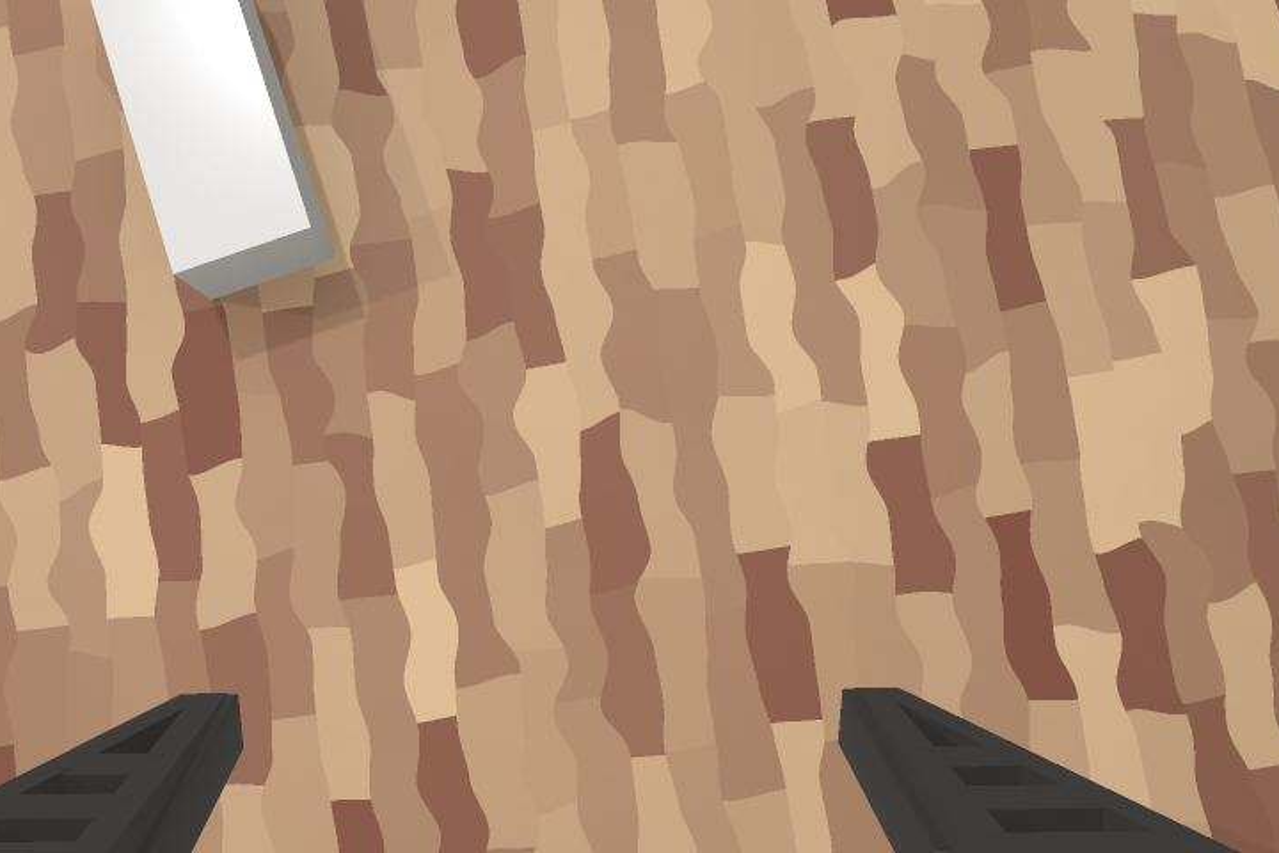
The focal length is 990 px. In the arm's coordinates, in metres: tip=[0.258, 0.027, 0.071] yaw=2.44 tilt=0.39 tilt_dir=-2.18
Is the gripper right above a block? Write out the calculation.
Block: at (214, 141)
Where the gripper would land: (559, 630)
Error right in the picture ≈ -0.072 m
Error up in the picture ≈ 0.105 m
Picture right, in the arm's axes = (cos(yaw), sin(yaw)) = (cos(2.44), sin(2.44)) = (-0.764, 0.645)
Picture up, in the arm's axes = (-sin(yaw), cos(yaw)) = (-0.645, -0.764)
Move = error right · picture right + error up · picture up = -0.072 · (-0.764, 0.645) + 0.105 · (-0.645, -0.764) = (-0.013, -0.127) m
New position = tip + move = (0.258, 0.027) + (-0.013, -0.127) = (0.245, -0.100) m
Length of the move = √((-0.013)² + (-0.127)²) = 0.128 m
Lined up (within 0.02 m)? 0.128 ≥ 0.02, so no
